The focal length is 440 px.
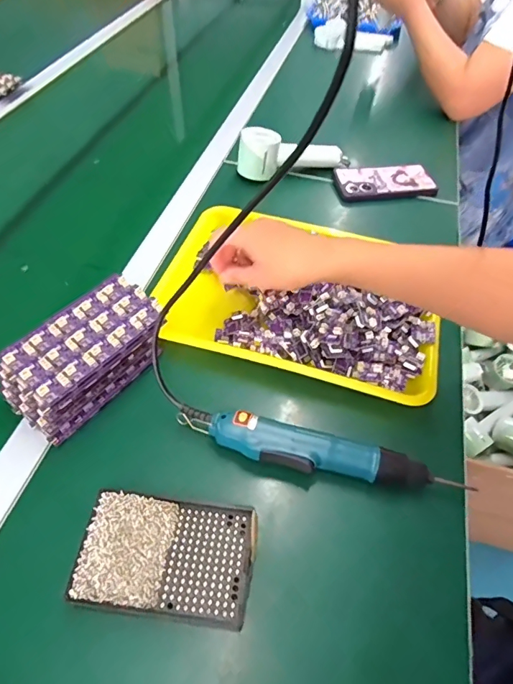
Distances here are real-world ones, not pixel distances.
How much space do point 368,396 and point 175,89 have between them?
1.493m

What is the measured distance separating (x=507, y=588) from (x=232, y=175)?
43.78 inches

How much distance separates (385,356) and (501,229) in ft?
2.544

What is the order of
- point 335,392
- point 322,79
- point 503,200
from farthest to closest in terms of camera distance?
point 322,79 → point 503,200 → point 335,392

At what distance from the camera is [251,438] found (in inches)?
16.27

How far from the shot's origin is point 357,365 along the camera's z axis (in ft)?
1.604

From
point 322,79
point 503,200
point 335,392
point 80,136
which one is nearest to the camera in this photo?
point 335,392

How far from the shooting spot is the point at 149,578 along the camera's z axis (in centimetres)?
35.1

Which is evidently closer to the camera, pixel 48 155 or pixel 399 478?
pixel 399 478

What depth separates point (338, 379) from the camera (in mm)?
467

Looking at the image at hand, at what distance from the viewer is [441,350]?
49.6cm

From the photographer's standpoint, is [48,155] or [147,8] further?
[147,8]

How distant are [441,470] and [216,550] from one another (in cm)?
22.5

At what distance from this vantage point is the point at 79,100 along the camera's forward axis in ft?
4.033

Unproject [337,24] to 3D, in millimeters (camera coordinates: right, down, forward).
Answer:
(196, -770, 1076)

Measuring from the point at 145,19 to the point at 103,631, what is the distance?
61.09 inches

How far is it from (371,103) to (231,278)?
2.570ft

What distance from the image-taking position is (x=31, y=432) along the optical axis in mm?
430

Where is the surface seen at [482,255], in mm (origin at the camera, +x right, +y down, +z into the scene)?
(191, -73, 375)

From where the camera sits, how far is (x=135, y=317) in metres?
0.447

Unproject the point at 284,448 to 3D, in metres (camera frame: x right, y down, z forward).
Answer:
(0.026, 0.098, 0.409)

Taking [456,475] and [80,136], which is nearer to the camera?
[456,475]

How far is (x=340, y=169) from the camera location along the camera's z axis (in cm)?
73.4
